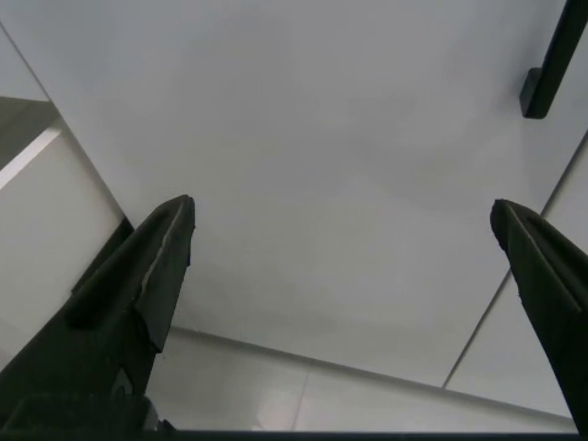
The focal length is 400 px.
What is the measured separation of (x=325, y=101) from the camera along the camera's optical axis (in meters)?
0.28

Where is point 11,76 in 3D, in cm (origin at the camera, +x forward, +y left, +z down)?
(35.0, 23.8, -12.2)

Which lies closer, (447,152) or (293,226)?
(447,152)

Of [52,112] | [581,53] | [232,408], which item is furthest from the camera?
[232,408]

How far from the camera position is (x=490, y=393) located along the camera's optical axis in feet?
1.57

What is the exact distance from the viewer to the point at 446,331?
42.1 cm

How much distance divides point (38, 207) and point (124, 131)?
10.9 centimetres

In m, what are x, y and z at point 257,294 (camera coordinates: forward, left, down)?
(0.502, 0.044, 0.092)

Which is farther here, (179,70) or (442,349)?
(442,349)

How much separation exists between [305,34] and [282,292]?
1.023 feet

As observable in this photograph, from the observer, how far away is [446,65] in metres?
0.23

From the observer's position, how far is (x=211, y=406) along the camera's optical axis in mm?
549

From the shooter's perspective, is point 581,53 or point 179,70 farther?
point 179,70

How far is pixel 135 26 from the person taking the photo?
273 millimetres

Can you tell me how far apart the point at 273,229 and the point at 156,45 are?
0.20 m

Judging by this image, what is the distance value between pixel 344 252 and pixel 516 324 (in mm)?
177

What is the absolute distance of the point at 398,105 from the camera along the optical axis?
0.854 feet

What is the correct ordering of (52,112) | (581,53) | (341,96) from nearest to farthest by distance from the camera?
(581,53) < (341,96) < (52,112)

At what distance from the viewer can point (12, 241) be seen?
36.4cm

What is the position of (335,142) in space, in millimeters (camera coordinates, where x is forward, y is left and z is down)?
(299, -31, -58)

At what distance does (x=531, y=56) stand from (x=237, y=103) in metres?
0.19

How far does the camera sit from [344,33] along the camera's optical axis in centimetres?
23.5

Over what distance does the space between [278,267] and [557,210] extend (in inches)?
10.95
